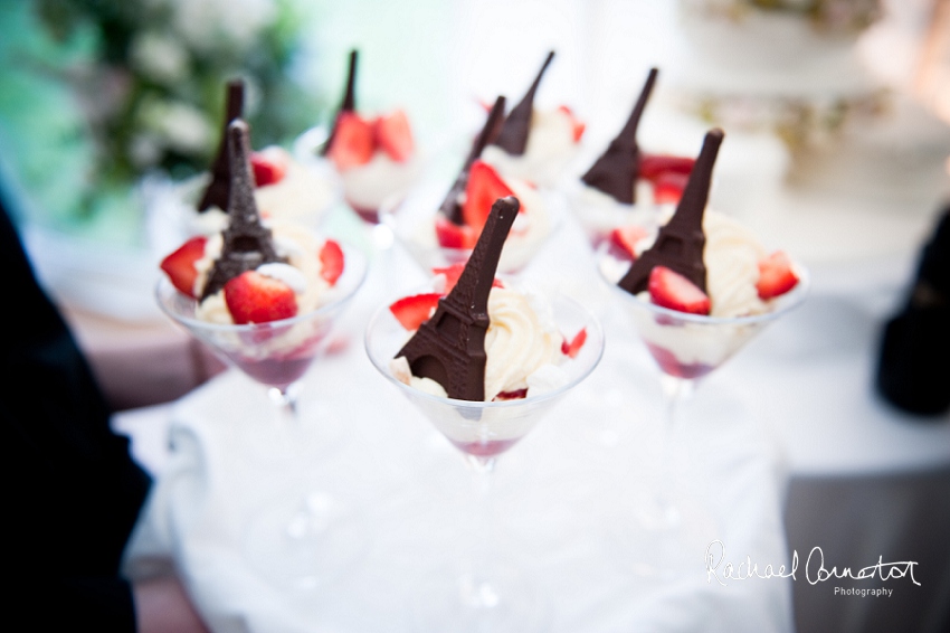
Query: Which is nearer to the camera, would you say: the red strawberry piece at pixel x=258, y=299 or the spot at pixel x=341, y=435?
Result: The red strawberry piece at pixel x=258, y=299
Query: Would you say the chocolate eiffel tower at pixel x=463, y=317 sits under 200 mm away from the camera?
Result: Nope
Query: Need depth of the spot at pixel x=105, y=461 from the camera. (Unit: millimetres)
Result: 428 mm
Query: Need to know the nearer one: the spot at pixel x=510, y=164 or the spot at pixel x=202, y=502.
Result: The spot at pixel x=202, y=502
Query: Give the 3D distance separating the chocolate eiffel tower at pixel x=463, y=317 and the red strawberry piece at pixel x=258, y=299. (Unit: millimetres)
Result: 97 mm
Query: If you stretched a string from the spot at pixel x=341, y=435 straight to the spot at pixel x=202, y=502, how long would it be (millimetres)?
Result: 85 mm
